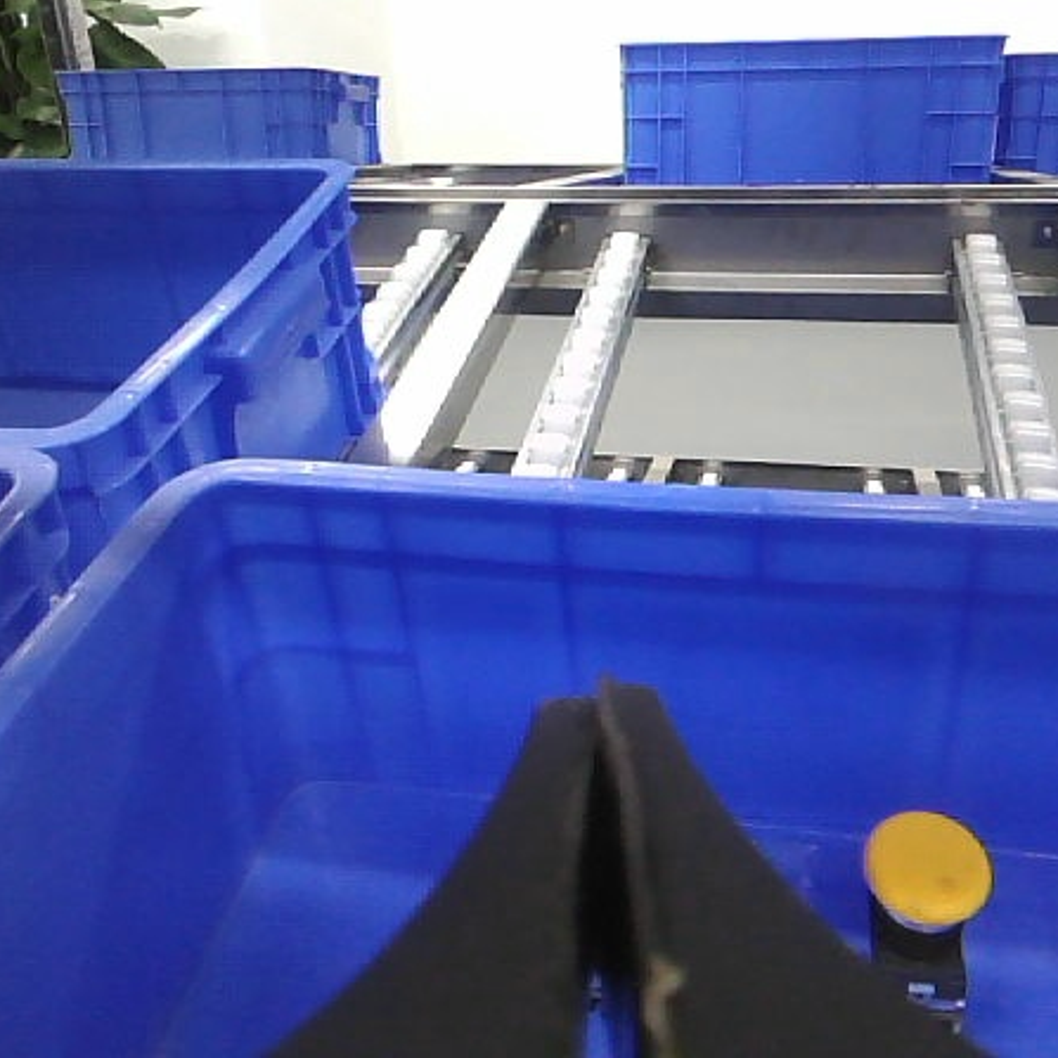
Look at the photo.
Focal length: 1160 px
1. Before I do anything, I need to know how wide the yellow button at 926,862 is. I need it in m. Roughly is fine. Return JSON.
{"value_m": 0.04}
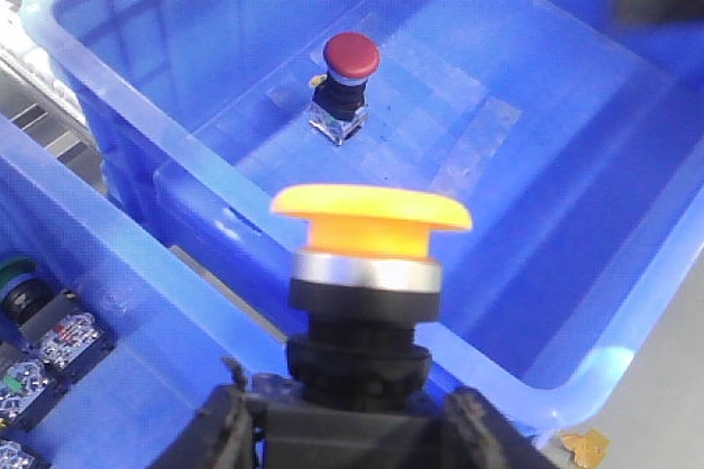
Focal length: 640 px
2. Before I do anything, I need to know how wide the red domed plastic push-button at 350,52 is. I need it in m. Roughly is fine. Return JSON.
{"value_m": 0.04}
